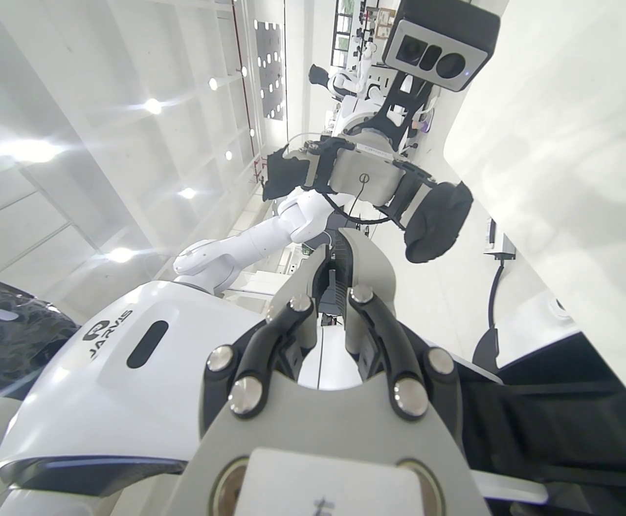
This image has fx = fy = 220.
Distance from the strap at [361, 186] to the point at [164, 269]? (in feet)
20.8 feet
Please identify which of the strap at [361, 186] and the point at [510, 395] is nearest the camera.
the strap at [361, 186]
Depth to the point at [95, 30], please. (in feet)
10.8 feet
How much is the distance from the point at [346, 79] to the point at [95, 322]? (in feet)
9.3 feet
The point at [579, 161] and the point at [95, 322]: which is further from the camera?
the point at [95, 322]
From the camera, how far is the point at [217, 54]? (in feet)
17.5 feet
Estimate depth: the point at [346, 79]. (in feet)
7.8 feet
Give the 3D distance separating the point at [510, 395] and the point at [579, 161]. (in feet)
1.8 feet
